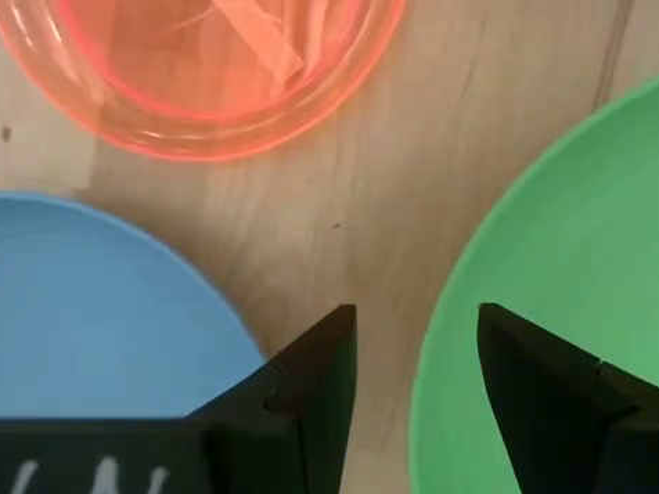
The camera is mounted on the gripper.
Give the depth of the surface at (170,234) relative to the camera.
18 centimeters
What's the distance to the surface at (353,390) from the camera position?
10 centimeters
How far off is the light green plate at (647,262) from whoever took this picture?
16 centimeters
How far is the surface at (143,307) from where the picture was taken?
18 centimeters
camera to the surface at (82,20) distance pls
18 centimeters
